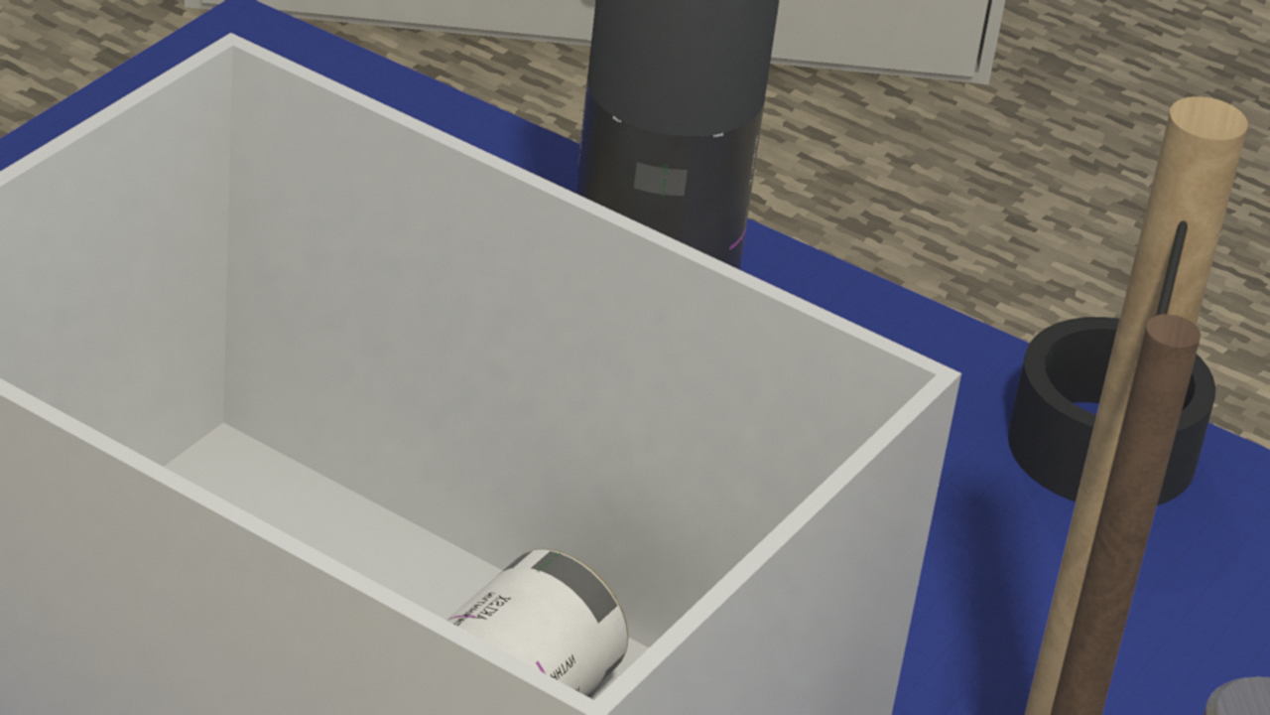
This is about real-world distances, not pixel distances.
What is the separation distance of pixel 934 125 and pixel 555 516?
5.348 feet

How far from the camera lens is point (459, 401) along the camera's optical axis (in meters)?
1.431

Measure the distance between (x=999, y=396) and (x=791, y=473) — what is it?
31.3 cm

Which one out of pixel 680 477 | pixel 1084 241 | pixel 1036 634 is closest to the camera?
pixel 680 477

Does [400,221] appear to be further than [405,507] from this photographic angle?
No

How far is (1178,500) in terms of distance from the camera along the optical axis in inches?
61.69

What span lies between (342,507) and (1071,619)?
39.1 centimetres

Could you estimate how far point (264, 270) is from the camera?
146.5 centimetres

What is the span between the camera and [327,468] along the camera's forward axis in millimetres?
1507

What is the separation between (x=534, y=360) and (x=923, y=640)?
234mm

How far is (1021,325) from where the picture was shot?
2.755 m

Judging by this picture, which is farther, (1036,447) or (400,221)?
(1036,447)

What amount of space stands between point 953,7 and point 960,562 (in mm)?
1563

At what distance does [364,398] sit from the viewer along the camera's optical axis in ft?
4.815

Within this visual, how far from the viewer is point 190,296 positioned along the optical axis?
1462 mm

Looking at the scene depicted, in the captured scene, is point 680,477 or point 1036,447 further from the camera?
point 1036,447

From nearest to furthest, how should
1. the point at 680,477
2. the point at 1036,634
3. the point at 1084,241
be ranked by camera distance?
the point at 680,477
the point at 1036,634
the point at 1084,241

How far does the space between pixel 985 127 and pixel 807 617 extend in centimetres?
183.1

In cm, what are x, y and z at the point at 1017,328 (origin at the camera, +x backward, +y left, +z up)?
(-275.1, -33.6, 2.6)

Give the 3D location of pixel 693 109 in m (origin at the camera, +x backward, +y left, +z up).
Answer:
(-1.493, -0.028, 0.118)

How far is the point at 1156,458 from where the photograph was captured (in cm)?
93.1

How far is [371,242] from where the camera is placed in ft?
4.641

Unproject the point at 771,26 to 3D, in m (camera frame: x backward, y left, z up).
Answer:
(-1.495, -0.065, 0.158)
